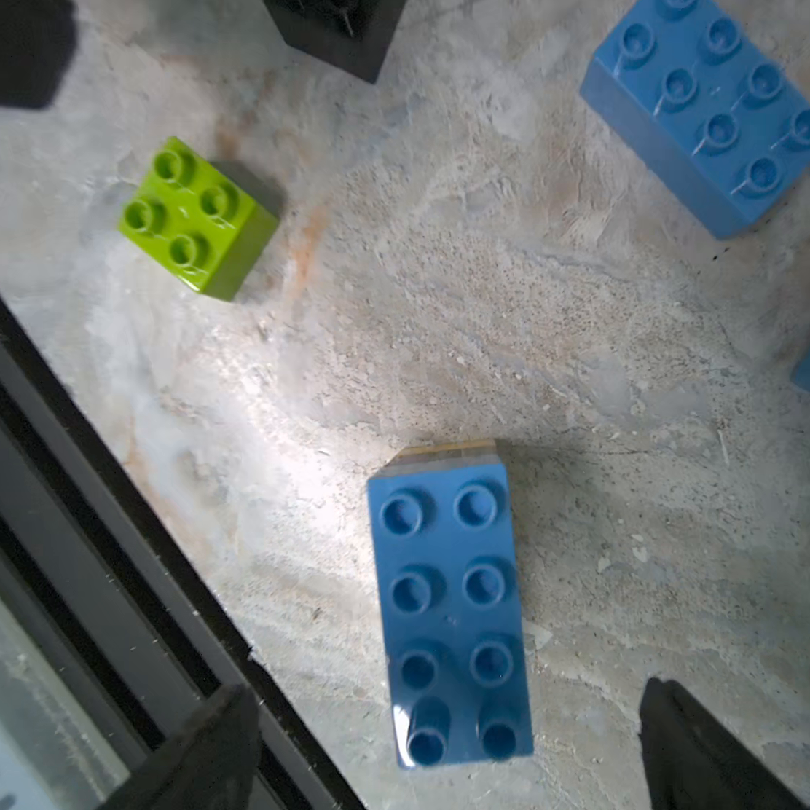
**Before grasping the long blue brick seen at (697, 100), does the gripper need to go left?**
no

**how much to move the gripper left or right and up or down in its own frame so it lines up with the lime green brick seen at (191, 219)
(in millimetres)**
74 mm left, 75 mm up

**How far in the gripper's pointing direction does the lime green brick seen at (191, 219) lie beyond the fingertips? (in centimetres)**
9.1 cm

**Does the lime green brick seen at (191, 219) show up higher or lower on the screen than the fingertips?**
higher

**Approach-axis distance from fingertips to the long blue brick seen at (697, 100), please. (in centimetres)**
9.5 cm

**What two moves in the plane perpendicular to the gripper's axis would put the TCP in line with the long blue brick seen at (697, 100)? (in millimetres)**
69 mm right, 102 mm up

